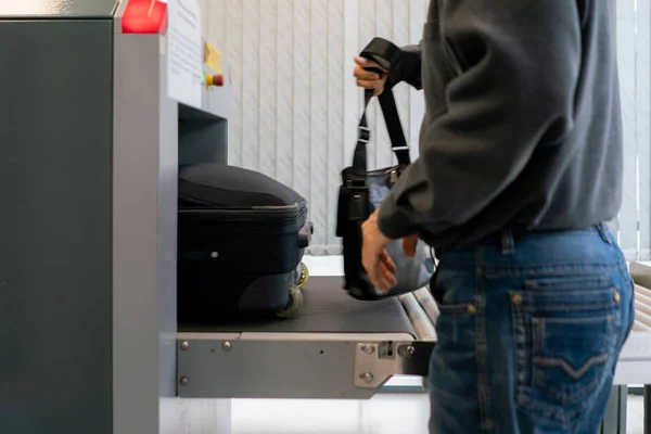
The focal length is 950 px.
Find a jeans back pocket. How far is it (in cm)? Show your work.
Pixel: (563, 343)
Endpoints: (550, 418), (575, 277)
Size in the image = √((575 - 550)² + (418 - 277)²) = 143 px
Real size ≈ 23.4 cm
Distance = focal length × real size / size in the image = 950 × 23.4 / 143 = 155.5 cm
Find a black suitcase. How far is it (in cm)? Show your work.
Pixel: (239, 244)
Endpoints: (231, 166), (244, 315)
Size in the image = √((244 - 231)² + (315 - 166)²) = 150 px
Real size ≈ 32.1 cm
Distance = focal length × real size / size in the image = 950 × 32.1 / 150 = 203.3 cm
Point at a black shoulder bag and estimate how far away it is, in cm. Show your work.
Pixel: (373, 194)
Endpoints: (375, 38), (378, 298)
Size in the image = √((378 - 375)² + (298 - 38)²) = 260 px
Real size ≈ 58.2 cm
Distance = focal length × real size / size in the image = 950 × 58.2 / 260 = 212.7 cm
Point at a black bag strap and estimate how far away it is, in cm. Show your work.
Pixel: (386, 106)
Endpoints: (365, 171), (383, 39)
Size in the image = √((383 - 365)² + (171 - 39)²) = 133 px
Real size ≈ 29.9 cm
Distance = focal length × real size / size in the image = 950 × 29.9 / 133 = 213.6 cm
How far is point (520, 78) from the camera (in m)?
1.468
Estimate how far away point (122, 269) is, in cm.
181.2
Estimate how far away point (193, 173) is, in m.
2.062
